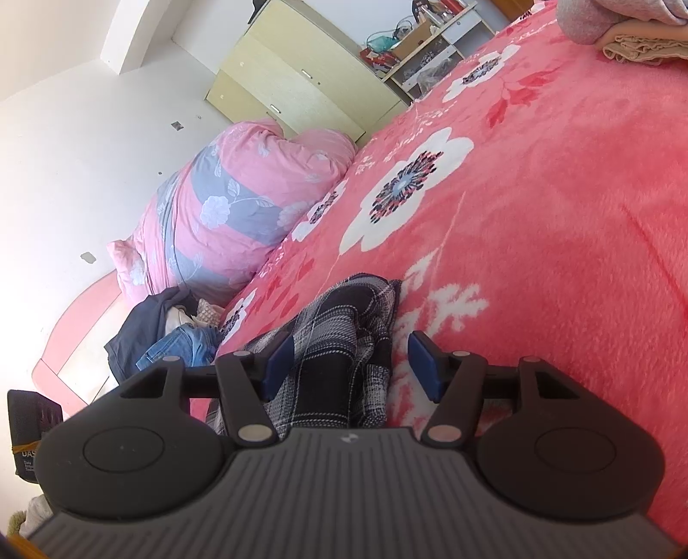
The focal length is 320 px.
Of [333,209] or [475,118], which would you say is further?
[333,209]

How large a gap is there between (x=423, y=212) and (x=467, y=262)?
0.121 m

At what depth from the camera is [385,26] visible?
187.6cm

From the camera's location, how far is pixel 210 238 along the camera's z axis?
3.220ft

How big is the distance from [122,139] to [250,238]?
4.949 feet

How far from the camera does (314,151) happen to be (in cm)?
105.1

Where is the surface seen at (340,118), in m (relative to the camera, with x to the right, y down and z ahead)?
(-0.066, -1.024, 2.079)

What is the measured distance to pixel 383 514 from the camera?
3.6cm

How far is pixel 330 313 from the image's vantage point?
0.168 m

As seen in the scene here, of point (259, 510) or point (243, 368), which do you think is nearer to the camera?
point (259, 510)

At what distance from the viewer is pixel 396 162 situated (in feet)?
1.805

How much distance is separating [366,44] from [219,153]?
65.35 inches

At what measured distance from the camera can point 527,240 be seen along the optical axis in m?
0.154

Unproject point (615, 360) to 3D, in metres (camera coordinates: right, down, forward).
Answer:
(0.084, 0.030, 0.073)

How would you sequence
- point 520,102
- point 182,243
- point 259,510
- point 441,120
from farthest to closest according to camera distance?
point 182,243 → point 441,120 → point 520,102 → point 259,510

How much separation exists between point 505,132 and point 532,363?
275mm

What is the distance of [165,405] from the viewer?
2.26 inches

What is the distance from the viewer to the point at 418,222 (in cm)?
29.3

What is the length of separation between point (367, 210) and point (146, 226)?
39.43 inches

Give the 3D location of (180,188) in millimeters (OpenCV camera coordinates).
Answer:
(-614, -282, 1033)

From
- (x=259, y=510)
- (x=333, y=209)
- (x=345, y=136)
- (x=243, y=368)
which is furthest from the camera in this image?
(x=345, y=136)

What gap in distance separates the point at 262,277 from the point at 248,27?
1.996 meters

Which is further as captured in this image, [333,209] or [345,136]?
[345,136]
